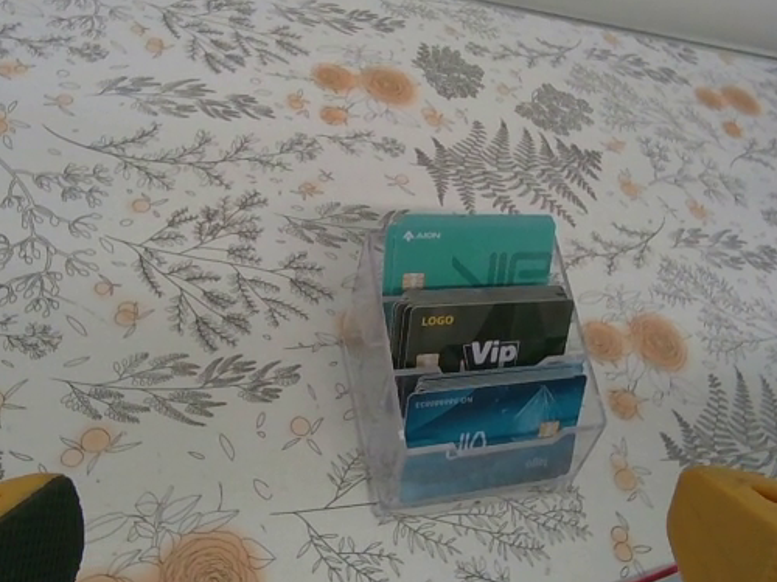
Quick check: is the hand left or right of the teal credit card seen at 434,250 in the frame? left
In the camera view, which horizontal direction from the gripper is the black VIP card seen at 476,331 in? right
